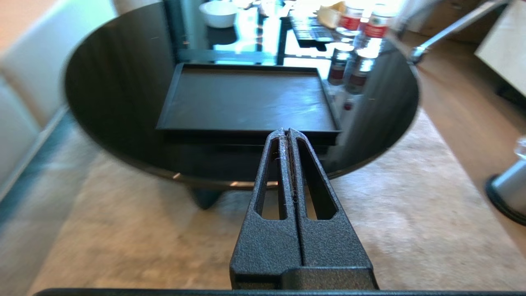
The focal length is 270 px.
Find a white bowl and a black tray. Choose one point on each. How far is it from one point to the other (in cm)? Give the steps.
White bowl: pixel (223, 17), depth ≈ 84.6 cm
Black tray: pixel (231, 102), depth ≈ 59.2 cm
Difference in the image plane ≈ 32.1 cm
Depth difference = 84.6 − 59.2 = 25.4 cm
Straight-line distance = √(difference in the image plane² + depth difference²) = √(32.1² + 25.4²) = 40.9 cm
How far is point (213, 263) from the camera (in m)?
0.791
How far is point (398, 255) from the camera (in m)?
0.828
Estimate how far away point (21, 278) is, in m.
0.731
